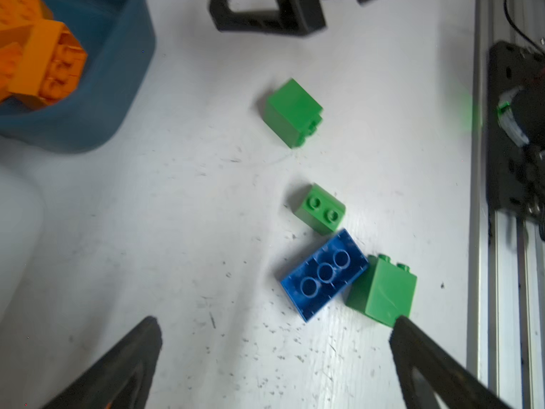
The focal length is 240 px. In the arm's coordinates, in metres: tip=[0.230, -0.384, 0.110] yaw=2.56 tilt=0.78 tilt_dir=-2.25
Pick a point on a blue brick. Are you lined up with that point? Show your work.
Blue brick: pixel (323, 278)
Where the gripper would land if it went straight down: (258, 299)
Gap right in the image ~ 0.047 m
Gap up in the image ~ 0.014 m
Image right, in the arm's axes = (cos(yaw), sin(yaw)) = (cos(2.56), sin(2.56)) = (-0.836, 0.549)
Image up, in the arm's axes = (-sin(yaw), cos(yaw)) = (-0.549, -0.836)
Move = gap right * image right + gap up * image up = 0.047 * (-0.836, 0.549) + 0.014 * (-0.549, -0.836) = (-0.047, 0.014) m
New position = tip + move = (0.230, -0.384) + (-0.047, 0.014) = (0.183, -0.370) m
Distance to move = sqrt((-0.047)**2 + 0.014**2) = 0.049 m
Lined up (within 0.02 m)? 0.049 >= 0.02, so no
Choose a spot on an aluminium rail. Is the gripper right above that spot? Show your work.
Aluminium rail: pixel (481, 166)
Where the gripper would land if it went straight down: (258, 299)
Gap right in the image ~ 0.226 m
Gap up in the image ~ 0.114 m
Image right, in the arm's axes = (cos(yaw), sin(yaw)) = (cos(2.56), sin(2.56)) = (-0.836, 0.549)
Image up, in the arm's axes = (-sin(yaw), cos(yaw)) = (-0.549, -0.836)
Move = gap right * image right + gap up * image up = 0.226 * (-0.836, 0.549) + 0.114 * (-0.549, -0.836) = (-0.252, 0.029) m
New position = tip + move = (0.230, -0.384) + (-0.252, 0.029) = (-0.022, -0.355) m
Distance to move = sqrt((-0.252)**2 + 0.029**2) = 0.254 m
Lined up (within 0.02 m)? 0.254 >= 0.02, so no
